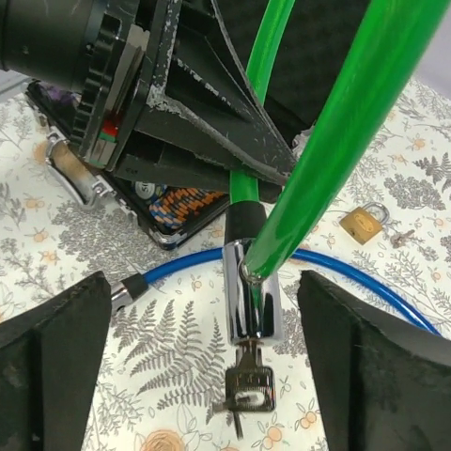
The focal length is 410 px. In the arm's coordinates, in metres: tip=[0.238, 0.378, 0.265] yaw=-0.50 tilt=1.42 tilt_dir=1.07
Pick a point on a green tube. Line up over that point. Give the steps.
Green tube: at (399, 23)
Where the gripper would land: (202, 397)
Offset right in the picture ≈ 0.035 m
Offset up in the picture ≈ 0.008 m
Picture right, in the arm's axes = (cos(yaw), sin(yaw)) = (cos(-0.50), sin(-0.50)) = (0.878, -0.479)
Picture up, in the arm's axes = (-sin(yaw), cos(yaw)) = (0.479, 0.878)
Move = offset right × picture right + offset up × picture up = 0.035 × (0.878, -0.479) + 0.008 × (0.479, 0.878) = (0.035, -0.010) m
Goal = tip + move = (0.238, 0.378) + (0.035, -0.010) = (0.273, 0.368) m
Length of the move = √(0.035² + (-0.010)²) = 0.036 m
Lined up before the move (within 0.02 m)? 0.036 ≥ 0.02, so no
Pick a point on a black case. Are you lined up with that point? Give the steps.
Black case: at (59, 115)
Where the gripper would land: (202, 397)
Offset right in the picture ≈ -0.173 m
Offset up in the picture ≈ 0.311 m
Picture right, in the arm's axes = (cos(yaw), sin(yaw)) = (cos(-0.50), sin(-0.50)) = (0.878, -0.479)
Picture up, in the arm's axes = (-sin(yaw), cos(yaw)) = (0.479, 0.878)
Move = offset right × picture right + offset up × picture up = -0.173 × (0.878, -0.479) + 0.311 × (0.479, 0.878) = (-0.003, 0.356) m
Goal = tip + move = (0.238, 0.378) + (-0.003, 0.356) = (0.235, 0.734) m
Length of the move = √((-0.003)² + 0.356²) = 0.356 m
Lined up (within 0.02 m)? 0.356 ≥ 0.02, so no
